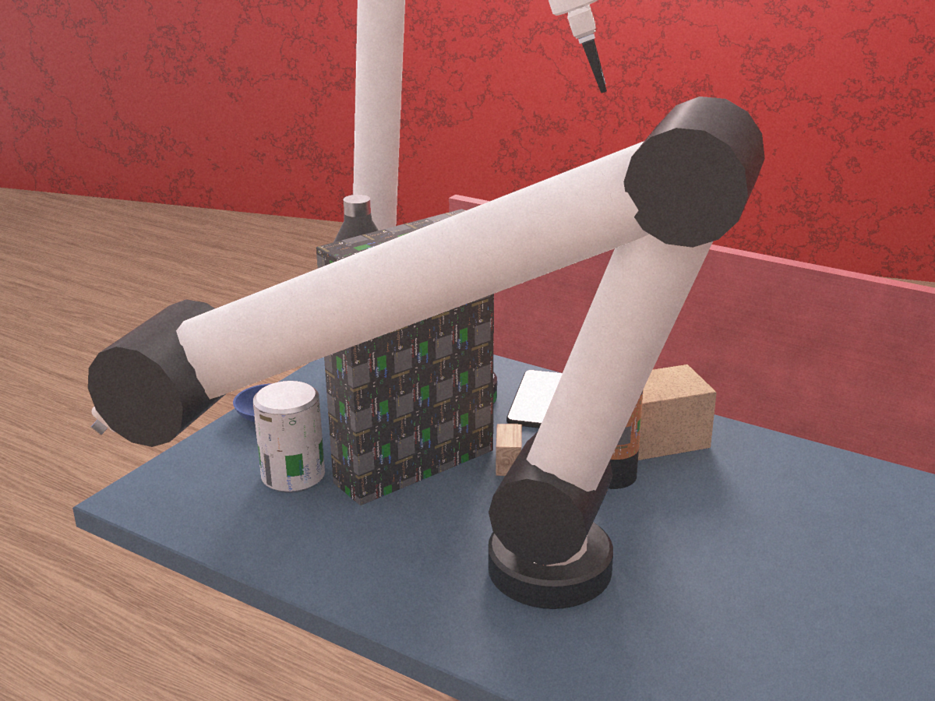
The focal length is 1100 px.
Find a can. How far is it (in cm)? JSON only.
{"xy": [289, 436], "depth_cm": 122.7}
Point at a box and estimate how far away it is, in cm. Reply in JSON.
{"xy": [675, 413], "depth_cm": 130.6}
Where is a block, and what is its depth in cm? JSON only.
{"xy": [507, 446], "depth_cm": 127.5}
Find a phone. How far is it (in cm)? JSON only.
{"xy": [533, 398], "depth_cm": 144.3}
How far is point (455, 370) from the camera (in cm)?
125.5
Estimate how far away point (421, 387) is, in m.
1.233
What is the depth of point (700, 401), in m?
1.309
